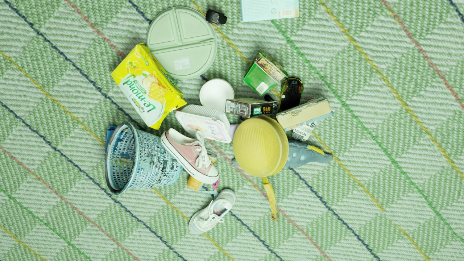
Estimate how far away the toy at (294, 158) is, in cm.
113.6
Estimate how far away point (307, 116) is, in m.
1.016
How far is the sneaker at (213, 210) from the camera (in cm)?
121.5
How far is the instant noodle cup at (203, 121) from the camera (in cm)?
108.2
